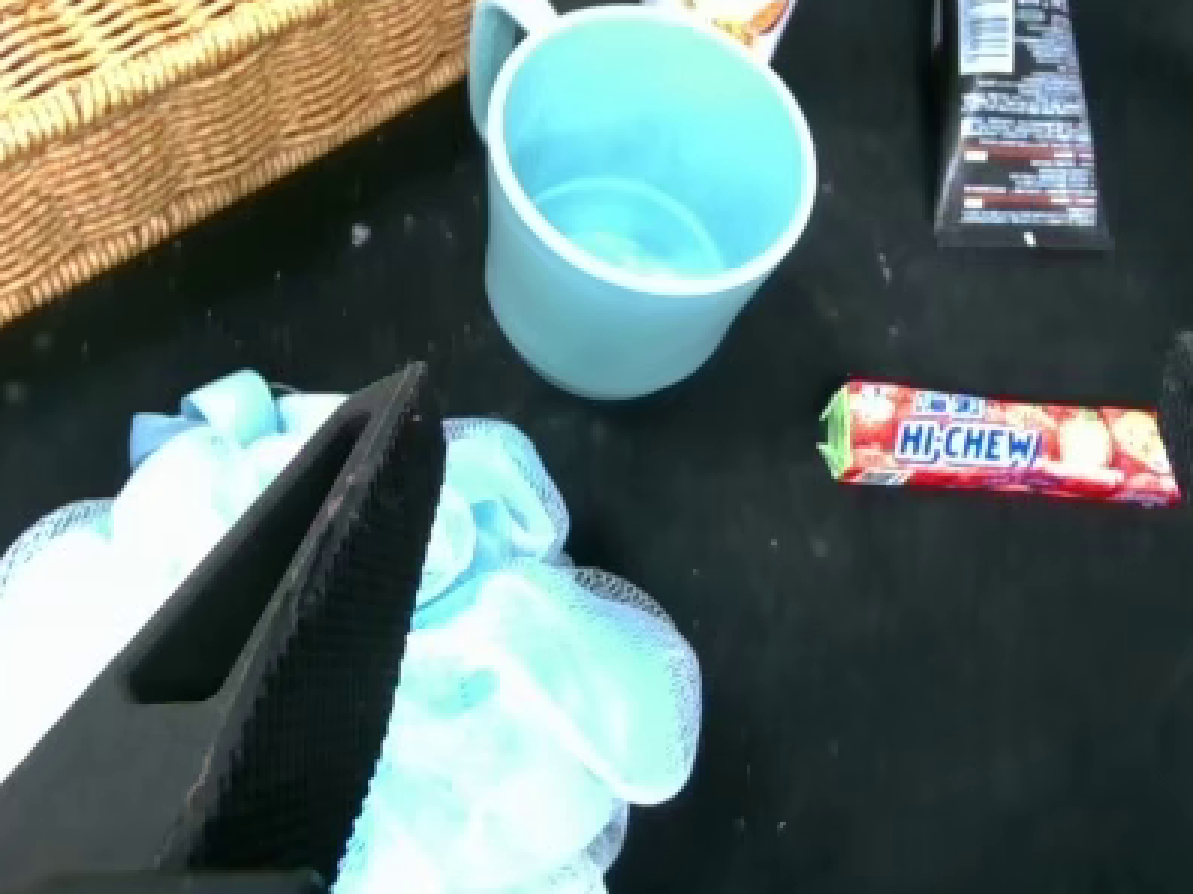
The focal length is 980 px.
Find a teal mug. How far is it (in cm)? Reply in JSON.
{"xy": [643, 127], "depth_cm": 27.3}
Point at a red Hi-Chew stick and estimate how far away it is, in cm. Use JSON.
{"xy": [911, 437], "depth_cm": 30.5}
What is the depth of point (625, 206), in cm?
30.0
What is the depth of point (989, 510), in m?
0.324
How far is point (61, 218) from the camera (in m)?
0.249
